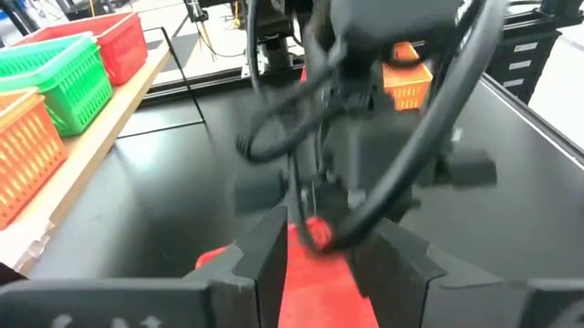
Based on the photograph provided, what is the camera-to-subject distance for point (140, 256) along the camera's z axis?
0.364m

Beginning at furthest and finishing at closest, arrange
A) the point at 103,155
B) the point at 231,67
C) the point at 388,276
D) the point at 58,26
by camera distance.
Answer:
the point at 231,67
the point at 58,26
the point at 103,155
the point at 388,276

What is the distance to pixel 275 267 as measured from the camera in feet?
0.246

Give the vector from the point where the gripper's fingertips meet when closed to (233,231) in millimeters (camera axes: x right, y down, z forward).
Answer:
(-87, 62, 259)

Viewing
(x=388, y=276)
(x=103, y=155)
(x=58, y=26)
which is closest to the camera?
(x=388, y=276)

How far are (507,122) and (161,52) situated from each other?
0.542 meters

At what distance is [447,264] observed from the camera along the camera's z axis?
6.3 centimetres

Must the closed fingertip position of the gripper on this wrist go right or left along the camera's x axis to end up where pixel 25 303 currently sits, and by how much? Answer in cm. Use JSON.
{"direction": "left", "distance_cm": 4.3}

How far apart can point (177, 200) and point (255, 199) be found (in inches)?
9.89

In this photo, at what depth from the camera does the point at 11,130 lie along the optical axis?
0.222 metres

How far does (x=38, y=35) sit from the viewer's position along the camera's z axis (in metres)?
0.386

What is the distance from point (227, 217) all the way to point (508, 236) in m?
0.322

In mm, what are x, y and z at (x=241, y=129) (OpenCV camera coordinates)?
(-95, -66, 528)

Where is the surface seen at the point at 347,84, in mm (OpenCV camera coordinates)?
(28, -45, 160)

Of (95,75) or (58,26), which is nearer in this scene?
(95,75)

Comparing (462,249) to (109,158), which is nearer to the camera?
(462,249)

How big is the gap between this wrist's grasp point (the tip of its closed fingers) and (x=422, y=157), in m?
0.048

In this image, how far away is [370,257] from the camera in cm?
8.8

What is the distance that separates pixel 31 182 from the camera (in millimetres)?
239

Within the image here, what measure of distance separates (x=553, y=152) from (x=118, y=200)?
1.994ft

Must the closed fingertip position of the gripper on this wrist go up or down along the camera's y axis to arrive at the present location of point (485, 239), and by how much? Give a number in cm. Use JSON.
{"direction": "down", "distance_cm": 5.7}

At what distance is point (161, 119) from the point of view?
598mm

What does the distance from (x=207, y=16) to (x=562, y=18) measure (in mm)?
956

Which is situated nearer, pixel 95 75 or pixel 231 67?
pixel 95 75

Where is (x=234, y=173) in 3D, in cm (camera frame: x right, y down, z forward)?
(-9.0, 1.0, 44.6)

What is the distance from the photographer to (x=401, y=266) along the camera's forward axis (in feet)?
0.225

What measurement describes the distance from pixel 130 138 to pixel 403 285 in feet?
2.013
